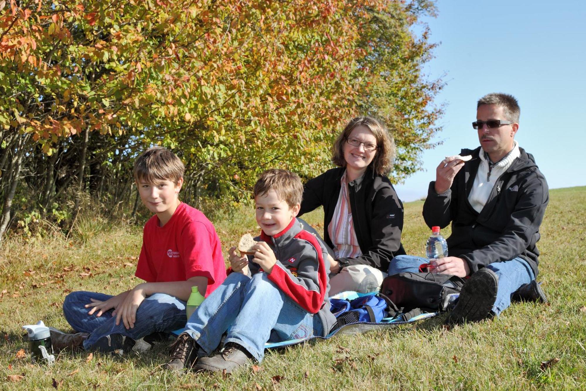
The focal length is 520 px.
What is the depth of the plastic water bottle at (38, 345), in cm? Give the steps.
Edges: (38, 321), (52, 364)
Real size ~ 30.3 cm
Apparent size = sqrt((52 - 38)**2 + (364 - 321)**2) = 45 px
Distance = focal length * real size / apparent size = 520 * 30.3 / 45 = 350.1 cm
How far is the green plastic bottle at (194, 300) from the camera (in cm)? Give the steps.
Edges: (197, 286), (187, 318)
Real size ~ 22.9 cm
Apparent size = sqrt((197 - 187)**2 + (318 - 286)**2) = 34 px
Distance = focal length * real size / apparent size = 520 * 22.9 / 34 = 350.2 cm
